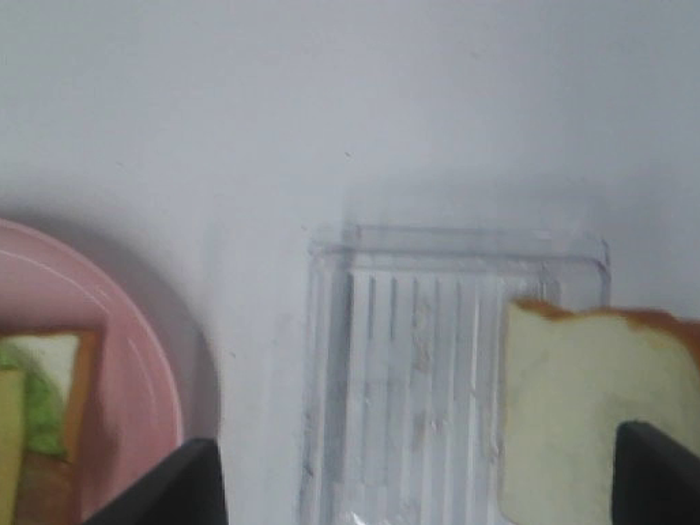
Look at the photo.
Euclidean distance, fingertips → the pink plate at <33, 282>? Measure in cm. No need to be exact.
About 28 cm.
